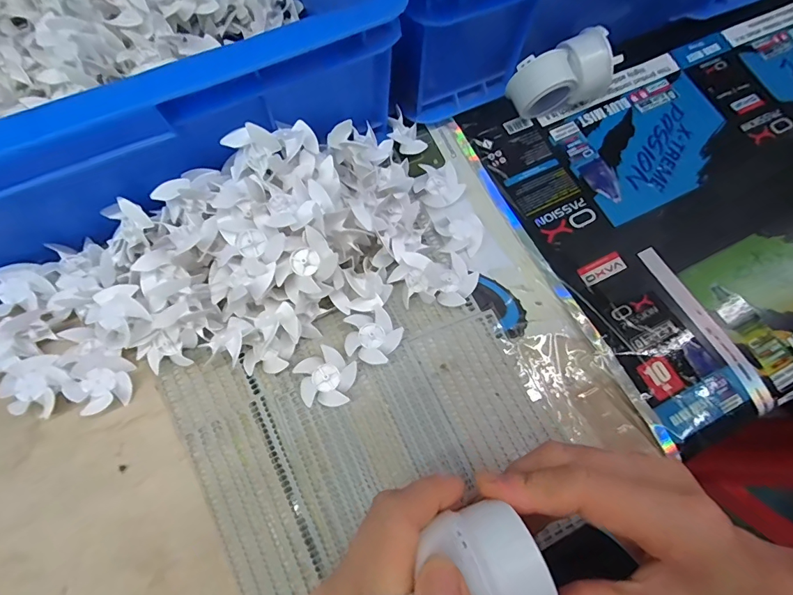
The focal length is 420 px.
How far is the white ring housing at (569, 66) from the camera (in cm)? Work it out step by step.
Opposite edges: (505, 96), (611, 44)
Actual span ≈ 9.7 cm
Apparent span = √((611 - 505)² + (96 - 44)²) = 118 px
Depth = focal length × actual span / apparent span = 420 × 9.7 / 118 = 34.5 cm
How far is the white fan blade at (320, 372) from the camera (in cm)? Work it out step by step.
Opposite edges: (292, 371), (357, 371)
Actual span ≈ 4.4 cm
Apparent span = 357 - 292 = 65 px
Depth = focal length × actual span / apparent span = 420 × 4.4 / 65 = 28.4 cm
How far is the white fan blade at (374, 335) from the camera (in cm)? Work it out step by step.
Opposite edges: (346, 337), (403, 337)
Actual span ≈ 4.0 cm
Apparent span = 403 - 346 = 57 px
Depth = focal length × actual span / apparent span = 420 × 4.0 / 57 = 29.5 cm
